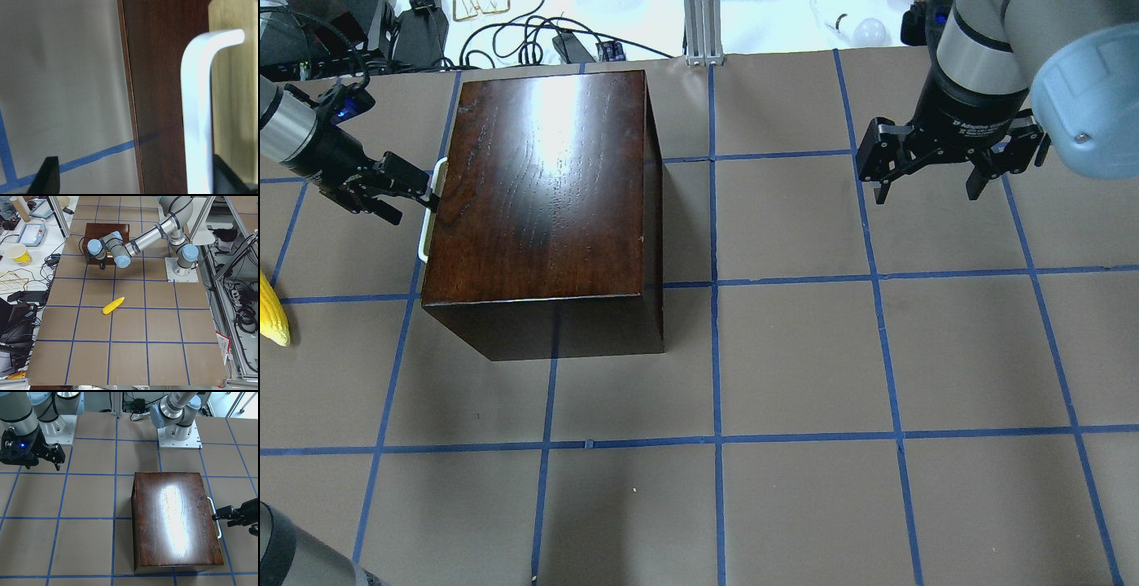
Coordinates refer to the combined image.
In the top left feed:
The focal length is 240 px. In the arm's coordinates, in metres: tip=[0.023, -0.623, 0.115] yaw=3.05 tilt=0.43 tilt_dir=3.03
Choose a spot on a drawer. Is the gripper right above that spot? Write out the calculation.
Drawer: at (161, 79)
Where the gripper would land: (79, 116)
Offset right in the picture ≈ 0.054 m
Offset up in the picture ≈ 0.046 m
Picture right, in the arm's axes = (cos(yaw), sin(yaw)) = (cos(3.05), sin(3.05)) = (-0.996, 0.091)
Picture up, in the arm's axes = (-sin(yaw), cos(yaw)) = (-0.091, -0.996)
Move = offset right × picture right + offset up × picture up = 0.054 × (-0.996, 0.091) + 0.046 × (-0.091, -0.996) = (-0.058, -0.041) m
Target = tip + move = (0.023, -0.623) + (-0.058, -0.041) = (-0.035, -0.664) m
Distance to move = √((-0.058)² + (-0.041)²) = 0.071 m
Lined up (within 0.02 m)? 0.071 ≥ 0.02, so no
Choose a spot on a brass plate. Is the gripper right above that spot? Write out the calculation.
Brass plate: at (233, 79)
Where the gripper would land: (79, 116)
Offset right in the picture ≈ 0.039 m
Offset up in the picture ≈ 0.058 m
Picture right, in the arm's axes = (cos(yaw), sin(yaw)) = (cos(3.05), sin(3.05)) = (-0.996, 0.091)
Picture up, in the arm's axes = (-sin(yaw), cos(yaw)) = (-0.091, -0.996)
Move = offset right × picture right + offset up × picture up = 0.039 × (-0.996, 0.091) + 0.058 × (-0.091, -0.996) = (-0.044, -0.054) m
Target = tip + move = (0.023, -0.623) + (-0.044, -0.054) = (-0.021, -0.677) m
Distance to move = √((-0.044)² + (-0.054)²) = 0.070 m
Lined up (within 0.02 m)? 0.070 ≥ 0.02, so no
